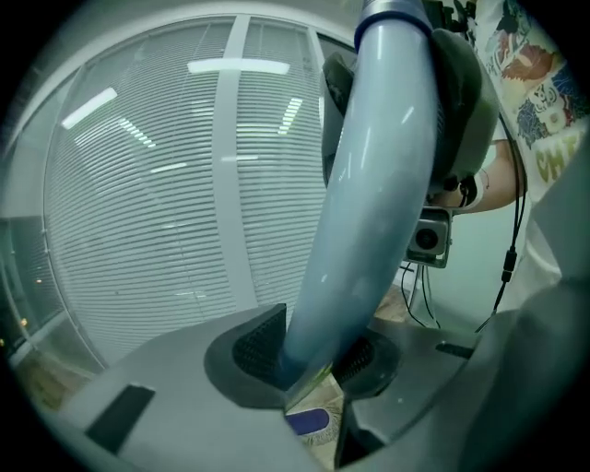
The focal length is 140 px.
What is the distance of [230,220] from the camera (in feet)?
1.47

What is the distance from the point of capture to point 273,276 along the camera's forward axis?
0.54 metres

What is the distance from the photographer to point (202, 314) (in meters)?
0.45

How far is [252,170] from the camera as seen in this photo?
0.45m

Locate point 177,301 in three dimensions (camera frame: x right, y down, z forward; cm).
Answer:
(-47.2, 26.2, 41.4)

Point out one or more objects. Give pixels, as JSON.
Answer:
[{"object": "pale mop pole", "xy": [369, 202]}]

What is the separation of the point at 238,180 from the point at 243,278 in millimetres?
358

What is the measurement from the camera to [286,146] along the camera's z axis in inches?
18.99

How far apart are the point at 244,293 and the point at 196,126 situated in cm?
65.4

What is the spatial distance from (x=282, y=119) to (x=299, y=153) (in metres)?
0.16

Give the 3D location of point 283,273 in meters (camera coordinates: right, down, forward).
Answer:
(-0.057, 0.154, 0.551)

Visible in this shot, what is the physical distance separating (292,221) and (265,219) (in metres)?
0.11

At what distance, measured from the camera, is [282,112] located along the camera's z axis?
453 mm

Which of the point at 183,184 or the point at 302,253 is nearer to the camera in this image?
the point at 183,184

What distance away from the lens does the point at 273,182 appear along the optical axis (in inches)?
19.21

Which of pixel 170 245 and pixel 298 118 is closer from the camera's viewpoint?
pixel 170 245

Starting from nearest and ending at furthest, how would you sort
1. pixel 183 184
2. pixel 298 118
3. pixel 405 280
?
pixel 183 184 < pixel 298 118 < pixel 405 280

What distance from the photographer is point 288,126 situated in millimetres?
472
